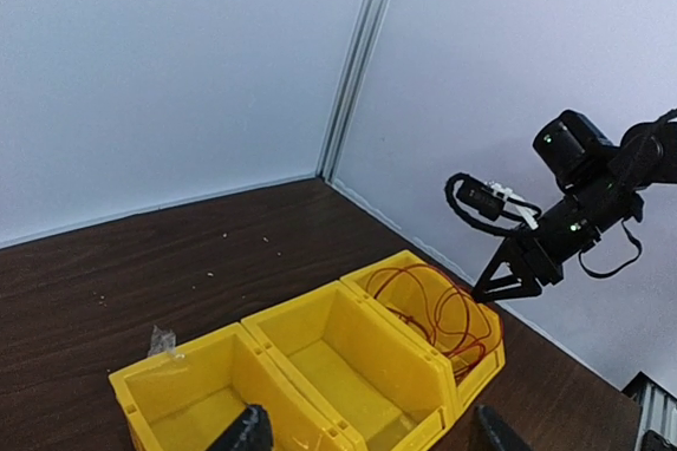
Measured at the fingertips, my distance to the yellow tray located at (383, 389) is 0.305 m.
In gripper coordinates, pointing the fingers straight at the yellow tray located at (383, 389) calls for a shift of 0.015 m right and 0.221 m down.
